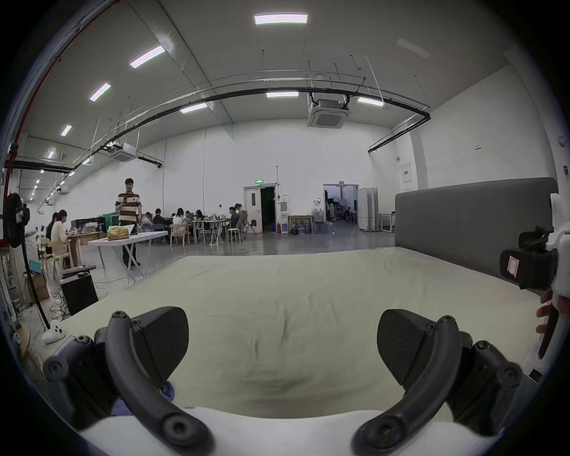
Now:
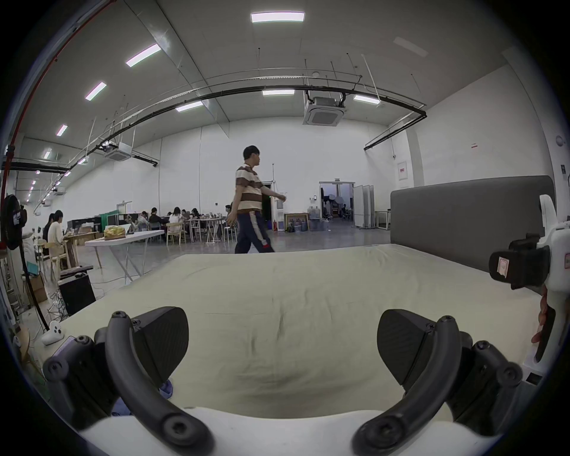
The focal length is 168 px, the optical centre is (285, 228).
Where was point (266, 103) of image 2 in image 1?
[270, 105]
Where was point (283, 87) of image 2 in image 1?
[287, 89]
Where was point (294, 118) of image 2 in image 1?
[298, 120]
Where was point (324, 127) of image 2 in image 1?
[329, 130]
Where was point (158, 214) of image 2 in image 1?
[162, 215]
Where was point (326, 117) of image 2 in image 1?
[330, 119]
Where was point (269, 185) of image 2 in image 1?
[273, 187]
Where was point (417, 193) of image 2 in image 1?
[421, 196]
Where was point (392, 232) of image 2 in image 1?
[396, 235]
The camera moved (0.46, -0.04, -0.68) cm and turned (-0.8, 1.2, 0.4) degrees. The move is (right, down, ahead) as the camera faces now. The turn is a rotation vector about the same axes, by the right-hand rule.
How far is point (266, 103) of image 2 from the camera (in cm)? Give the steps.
In image 1: (270, 105)
Lens distortion: too large to triangulate
Depth ≈ 575.1 cm
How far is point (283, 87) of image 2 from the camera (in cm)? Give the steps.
In image 1: (287, 89)
Lens distortion: too large to triangulate
Depth ≈ 295.9 cm
